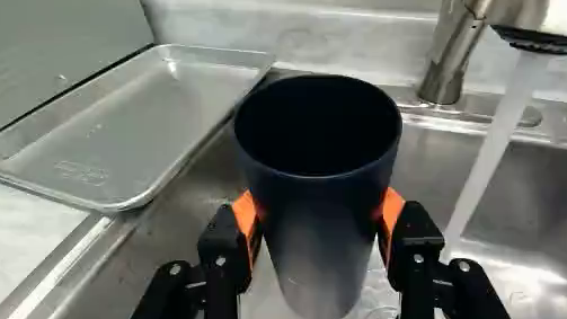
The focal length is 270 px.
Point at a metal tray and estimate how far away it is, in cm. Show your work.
Position in the image: (99, 149)
Edges: (32, 190), (270, 55)
Apparent size = sqrt((270 - 32)^2 + (190 - 55)^2) = 274 px
Real size: about 33.9 cm
Distance = focal length * real size / apparent size = 270 * 33.9 / 274 = 33.4 cm
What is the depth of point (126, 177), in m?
0.28
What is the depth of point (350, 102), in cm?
15.3
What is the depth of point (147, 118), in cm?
36.2
